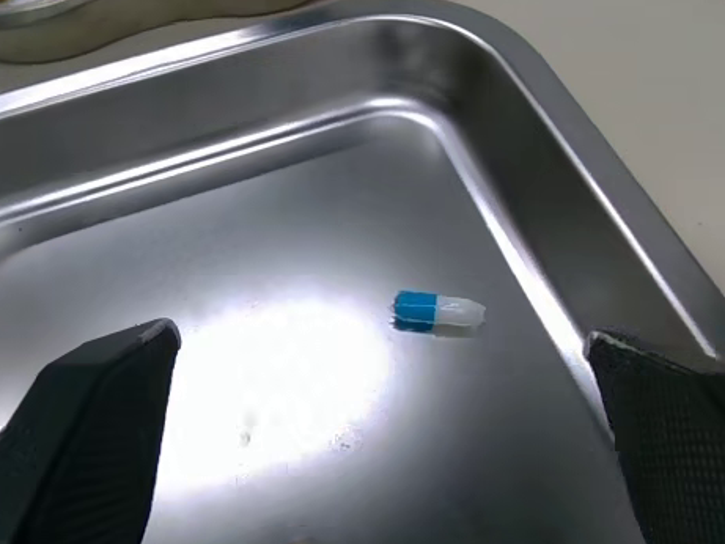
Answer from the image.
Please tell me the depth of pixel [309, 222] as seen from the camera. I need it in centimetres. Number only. 18.9
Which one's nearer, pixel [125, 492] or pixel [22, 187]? pixel [125, 492]
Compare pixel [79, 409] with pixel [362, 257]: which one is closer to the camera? pixel [79, 409]
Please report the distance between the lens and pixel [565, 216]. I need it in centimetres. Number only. 16.8
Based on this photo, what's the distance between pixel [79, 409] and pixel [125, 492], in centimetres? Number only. 1.5
